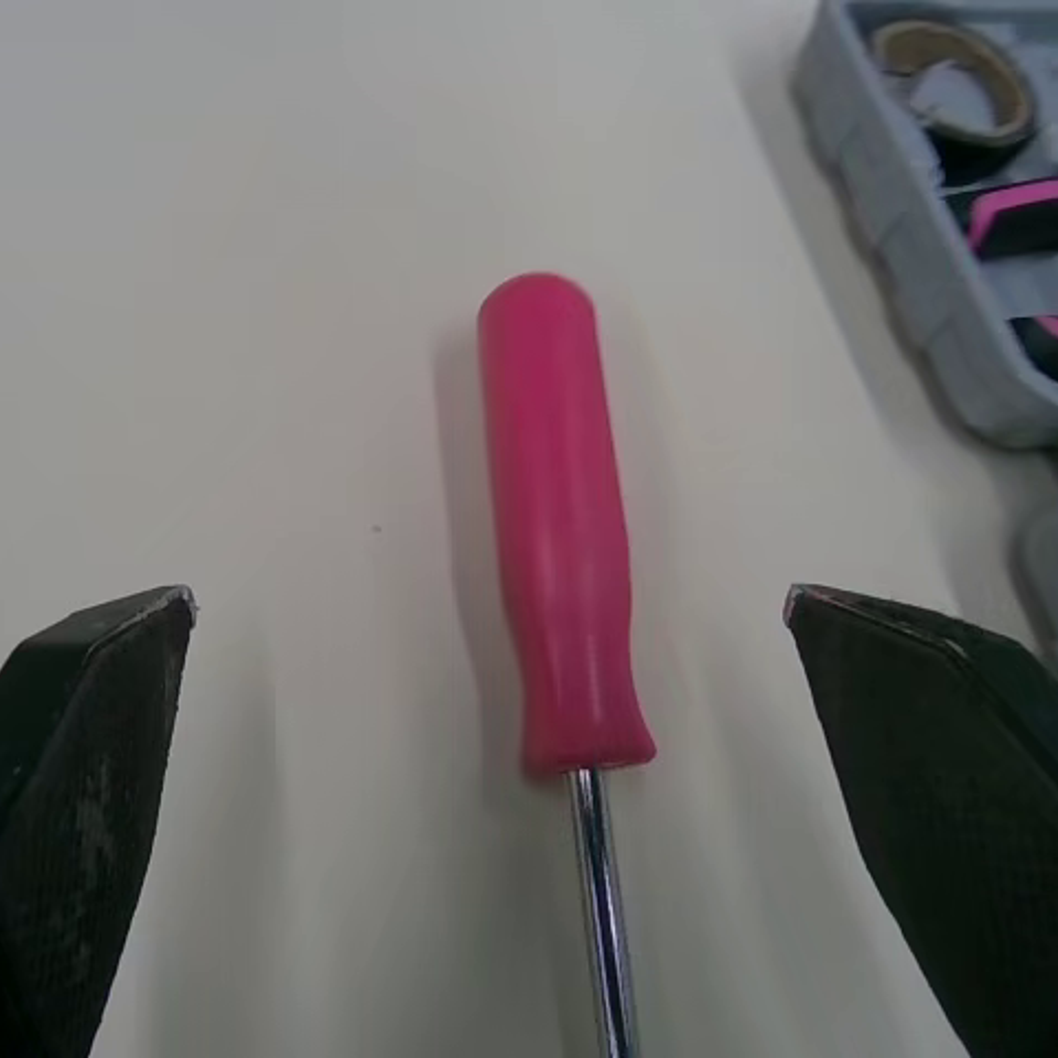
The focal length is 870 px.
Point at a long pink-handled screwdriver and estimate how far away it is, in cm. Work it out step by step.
Pixel: (560, 530)
Edges: (524, 673), (629, 660)
Size in pixels = √((629 - 524)² + (673 - 660)²) = 106 px
Real size ≈ 1.6 cm
Depth = focal length · real size / size in pixels = 870 · 1.6 / 106 = 13.1 cm
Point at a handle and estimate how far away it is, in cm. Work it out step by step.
Pixel: (1056, 214)
Edges: (1033, 181), (1036, 252)
Size in pixels = √((1036 - 1033)² + (252 - 181)²) = 71 px
Real size ≈ 1.4 cm
Depth = focal length · real size / size in pixels = 870 · 1.4 / 71 = 17.2 cm
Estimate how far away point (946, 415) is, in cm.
16.8
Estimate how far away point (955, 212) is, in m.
0.176
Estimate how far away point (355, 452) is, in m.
0.151
